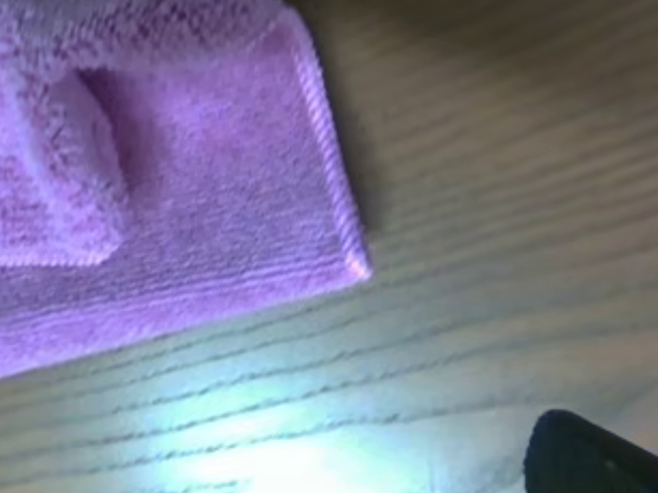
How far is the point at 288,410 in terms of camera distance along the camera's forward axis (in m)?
0.20

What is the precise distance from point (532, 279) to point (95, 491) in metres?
0.14

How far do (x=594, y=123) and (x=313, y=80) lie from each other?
70 millimetres

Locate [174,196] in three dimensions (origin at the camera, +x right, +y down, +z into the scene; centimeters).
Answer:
(-4.1, -1.3, 18.1)

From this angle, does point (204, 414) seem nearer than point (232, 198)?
No

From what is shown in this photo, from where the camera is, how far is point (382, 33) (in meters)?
0.18

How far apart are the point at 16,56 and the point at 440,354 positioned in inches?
5.27

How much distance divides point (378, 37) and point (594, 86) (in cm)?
5.4

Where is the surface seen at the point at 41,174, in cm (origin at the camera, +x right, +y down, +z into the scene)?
(-7.0, -1.7, 16.0)

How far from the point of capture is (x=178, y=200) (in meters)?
0.18

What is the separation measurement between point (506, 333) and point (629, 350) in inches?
1.15

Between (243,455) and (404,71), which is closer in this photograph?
(404,71)

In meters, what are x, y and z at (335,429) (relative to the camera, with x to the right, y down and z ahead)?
(0.001, 0.052, 0.205)

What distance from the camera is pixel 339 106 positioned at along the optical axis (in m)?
0.19

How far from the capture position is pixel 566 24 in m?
0.18

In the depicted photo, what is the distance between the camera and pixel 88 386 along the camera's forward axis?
20.7 cm

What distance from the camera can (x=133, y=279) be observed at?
0.599 feet

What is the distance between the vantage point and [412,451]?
205mm

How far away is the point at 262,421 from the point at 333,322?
0.04m

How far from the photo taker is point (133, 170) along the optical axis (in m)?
0.18

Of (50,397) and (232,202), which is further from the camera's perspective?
(50,397)
